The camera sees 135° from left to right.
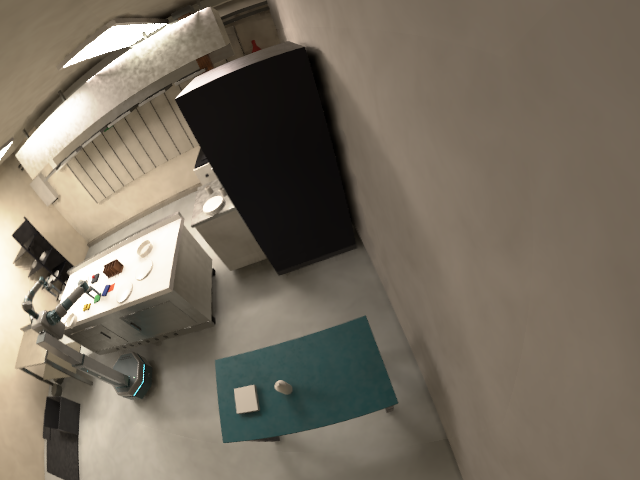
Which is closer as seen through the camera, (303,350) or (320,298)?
(303,350)

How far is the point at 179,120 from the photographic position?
152.15 inches

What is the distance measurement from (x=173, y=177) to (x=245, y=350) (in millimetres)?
3796

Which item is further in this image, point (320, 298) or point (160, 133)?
point (160, 133)

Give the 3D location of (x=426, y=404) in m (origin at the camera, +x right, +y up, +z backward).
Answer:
(0.867, -1.339, -1.806)

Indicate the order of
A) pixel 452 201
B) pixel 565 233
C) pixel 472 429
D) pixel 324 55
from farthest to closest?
pixel 324 55 → pixel 472 429 → pixel 452 201 → pixel 565 233

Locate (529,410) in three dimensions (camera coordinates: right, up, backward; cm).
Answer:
(60.0, -48.9, -50.0)

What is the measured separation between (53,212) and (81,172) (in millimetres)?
1488

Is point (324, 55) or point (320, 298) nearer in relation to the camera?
point (324, 55)

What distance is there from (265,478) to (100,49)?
447.6 cm

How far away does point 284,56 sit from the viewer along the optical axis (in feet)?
4.904

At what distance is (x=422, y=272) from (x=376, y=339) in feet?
4.250

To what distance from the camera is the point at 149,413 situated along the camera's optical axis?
219.0 centimetres

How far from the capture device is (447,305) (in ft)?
3.376

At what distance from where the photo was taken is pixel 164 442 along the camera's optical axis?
1.948 metres

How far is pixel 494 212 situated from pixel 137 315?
3.046m

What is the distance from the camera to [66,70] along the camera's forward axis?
1.637m

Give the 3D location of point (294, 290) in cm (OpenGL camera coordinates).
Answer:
(-27.5, -54.5, -288.0)

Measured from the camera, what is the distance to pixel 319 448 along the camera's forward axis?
1768mm

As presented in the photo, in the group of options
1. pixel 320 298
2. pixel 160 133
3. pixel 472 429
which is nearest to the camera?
pixel 472 429

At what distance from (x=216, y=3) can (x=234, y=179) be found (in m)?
2.925

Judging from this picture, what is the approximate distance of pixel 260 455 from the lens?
5.894 feet

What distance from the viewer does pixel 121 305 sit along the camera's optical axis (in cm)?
209.5
